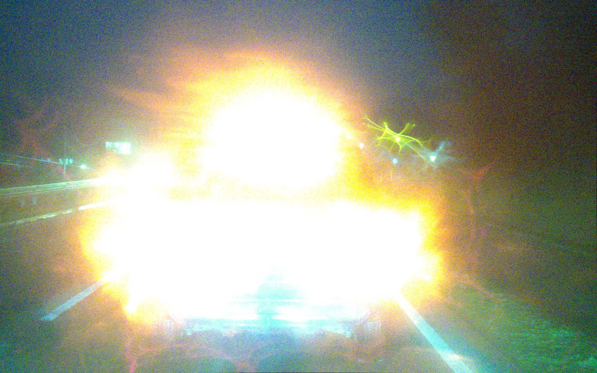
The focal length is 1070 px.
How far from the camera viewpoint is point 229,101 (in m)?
7.21

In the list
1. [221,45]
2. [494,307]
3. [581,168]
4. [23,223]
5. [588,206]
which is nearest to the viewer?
[221,45]

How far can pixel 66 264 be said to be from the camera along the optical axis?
15.6 metres

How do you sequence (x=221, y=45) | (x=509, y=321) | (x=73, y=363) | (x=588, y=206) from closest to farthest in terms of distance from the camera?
(x=221, y=45) < (x=73, y=363) < (x=509, y=321) < (x=588, y=206)

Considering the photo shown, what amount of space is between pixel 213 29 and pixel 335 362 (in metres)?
2.48

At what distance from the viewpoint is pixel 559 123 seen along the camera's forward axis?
3247 cm

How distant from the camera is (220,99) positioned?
23.8 feet

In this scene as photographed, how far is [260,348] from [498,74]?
3707 cm

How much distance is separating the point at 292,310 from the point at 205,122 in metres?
1.39

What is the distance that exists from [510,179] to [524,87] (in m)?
3.98

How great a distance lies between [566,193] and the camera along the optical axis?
30252 mm

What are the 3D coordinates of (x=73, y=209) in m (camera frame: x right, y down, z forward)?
(-6.31, 0.75, 30.13)

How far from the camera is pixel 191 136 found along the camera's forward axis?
7.44 m

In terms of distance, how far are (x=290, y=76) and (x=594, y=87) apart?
82.0 ft

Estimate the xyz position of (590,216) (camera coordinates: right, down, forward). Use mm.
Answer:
(6810, 785, 24669)

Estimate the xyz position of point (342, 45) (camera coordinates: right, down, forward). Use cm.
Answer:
(31, -93, 721)

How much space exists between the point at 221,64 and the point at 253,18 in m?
0.38

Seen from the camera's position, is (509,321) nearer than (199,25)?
No

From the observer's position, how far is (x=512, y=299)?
434 inches

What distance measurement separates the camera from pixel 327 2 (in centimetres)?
711

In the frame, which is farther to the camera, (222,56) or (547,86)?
(547,86)

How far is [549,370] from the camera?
747cm

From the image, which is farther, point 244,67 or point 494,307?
point 494,307
